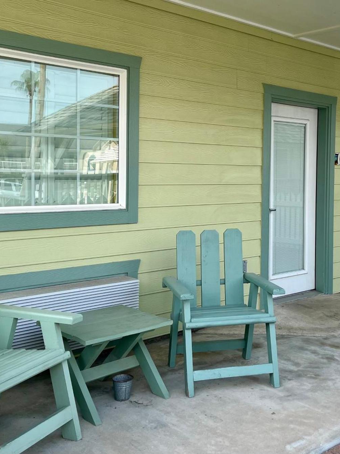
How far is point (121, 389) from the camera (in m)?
2.908
